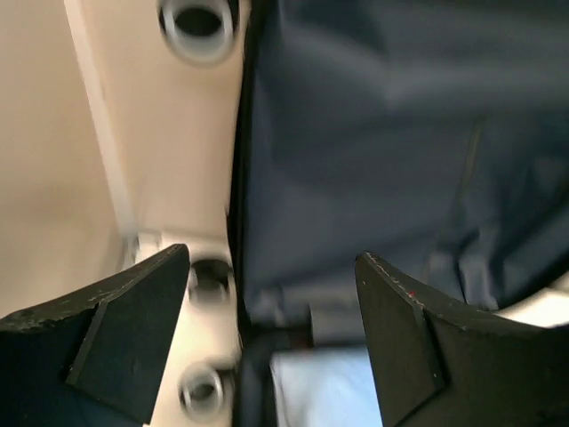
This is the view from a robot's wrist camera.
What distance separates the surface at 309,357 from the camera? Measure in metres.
Approximately 0.364m
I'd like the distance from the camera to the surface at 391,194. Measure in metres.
Approximately 0.368m
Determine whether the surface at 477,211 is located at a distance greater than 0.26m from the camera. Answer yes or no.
Yes
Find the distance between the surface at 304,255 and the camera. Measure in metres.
Approximately 0.389m
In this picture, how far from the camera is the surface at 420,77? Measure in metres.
Approximately 0.240m
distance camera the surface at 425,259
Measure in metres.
Approximately 0.486m
